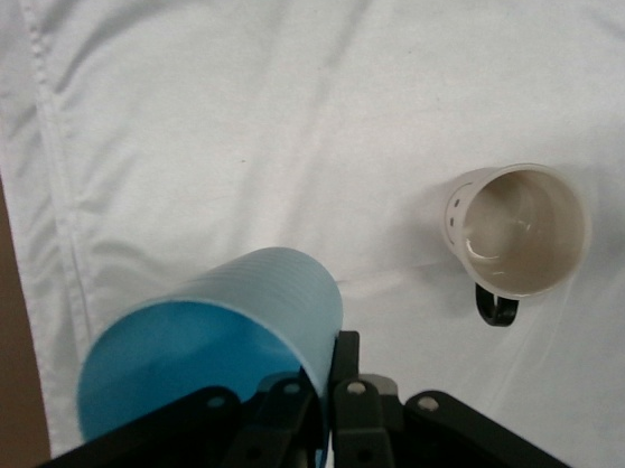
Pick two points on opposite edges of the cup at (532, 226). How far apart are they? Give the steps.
True size ≈ 9.2 cm
Edges: (461, 261), (583, 202)
Apparent size = √((583 - 461)² + (261 - 202)²) = 136 px
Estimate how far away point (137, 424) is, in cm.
10.0
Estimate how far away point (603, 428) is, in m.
0.41
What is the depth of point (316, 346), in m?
0.13
